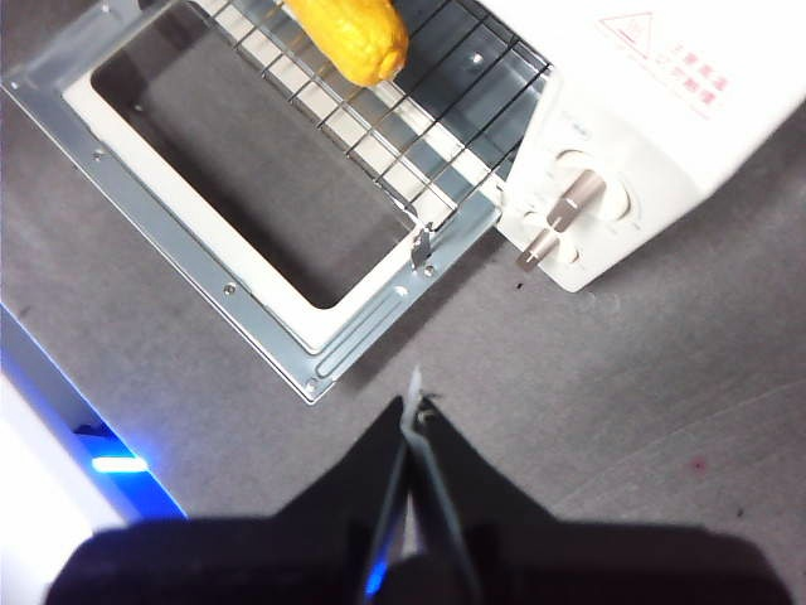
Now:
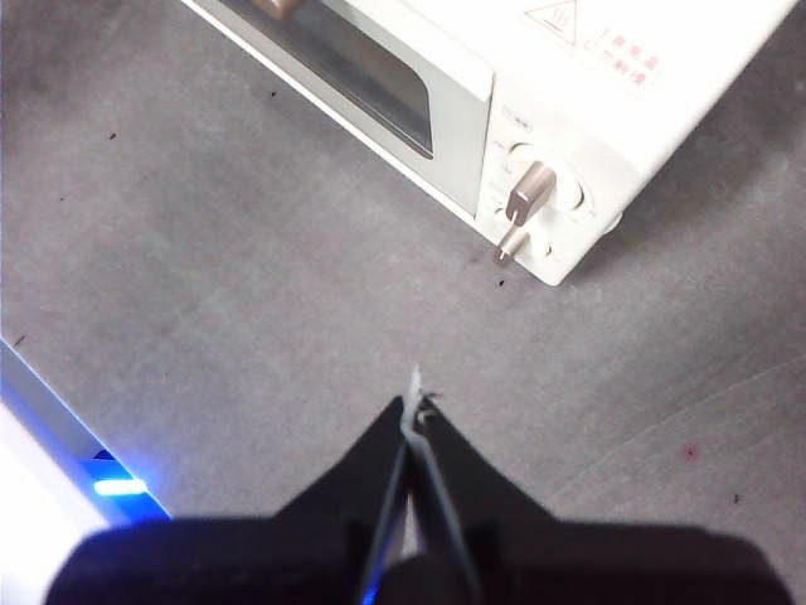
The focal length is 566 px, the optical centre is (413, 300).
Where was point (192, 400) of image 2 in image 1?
[201, 383]
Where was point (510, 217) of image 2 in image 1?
[551, 223]
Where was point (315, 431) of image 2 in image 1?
[325, 423]
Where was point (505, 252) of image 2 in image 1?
[534, 256]
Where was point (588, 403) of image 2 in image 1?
[600, 411]
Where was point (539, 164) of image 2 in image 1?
[590, 173]
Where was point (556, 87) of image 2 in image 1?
[624, 98]
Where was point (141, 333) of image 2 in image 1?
[152, 312]
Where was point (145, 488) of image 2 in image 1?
[147, 467]
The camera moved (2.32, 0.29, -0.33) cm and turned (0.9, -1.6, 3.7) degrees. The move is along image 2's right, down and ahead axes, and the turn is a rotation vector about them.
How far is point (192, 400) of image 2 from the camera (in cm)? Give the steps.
Match in image 1: (201, 383)
Lens distortion: small
Corrected for the turn = (201, 383) rotated by (-0.9, 1.6, -3.7) degrees = (224, 404)
Parallax in x = 224 - 192 = 32 px
Pixels from centre = 224 - 413 = -189 px
Depth = (focal length × move right - pixels from centre × move ahead) / parallax = (566 × 2.32 - (-189) × (-0.33)) / 32 = (1313.12 - 62.37) / 32 = 1250.75 / 32 = 39.1 cm
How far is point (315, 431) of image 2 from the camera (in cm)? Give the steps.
Match in image 1: (325, 423)
Lens distortion: small
Corrected for the turn = (325, 423) rotated by (-0.9, 1.6, -3.7) degrees = (349, 437)
Parallax in x = 349 - 315 = 34 px
Pixels from centre = 349 - 413 = -64 px
Depth = (focal length × move right - pixels from centre × move ahead) / parallax = (566 × 2.32 - (-64) × (-0.33)) / 34 = (1313.12 - 21.12) / 34 = 1292 / 34 = 38.0 cm
